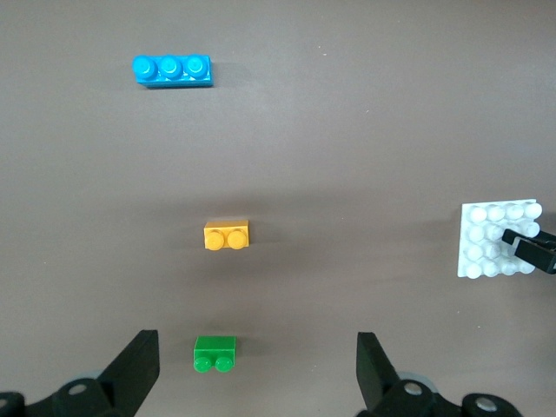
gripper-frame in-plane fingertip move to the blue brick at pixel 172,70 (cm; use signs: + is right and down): (-12.5, -21.6)
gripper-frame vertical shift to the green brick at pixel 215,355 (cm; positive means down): +19.0
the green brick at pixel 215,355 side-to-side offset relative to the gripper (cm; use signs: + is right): -9.2
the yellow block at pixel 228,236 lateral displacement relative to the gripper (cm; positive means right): -6.5
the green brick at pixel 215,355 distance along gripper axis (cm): 33.8
